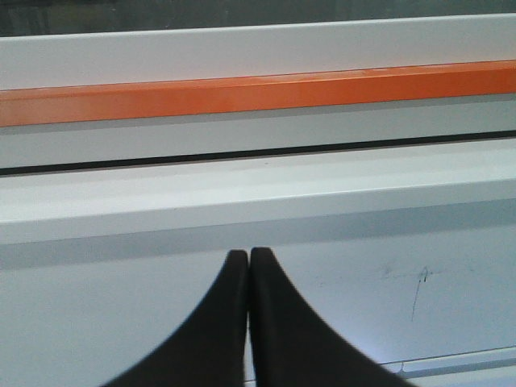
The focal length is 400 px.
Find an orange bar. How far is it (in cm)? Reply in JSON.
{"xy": [258, 93], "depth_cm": 30.0}
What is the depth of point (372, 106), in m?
0.330
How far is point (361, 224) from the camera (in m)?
0.325
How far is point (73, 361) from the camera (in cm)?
36.0
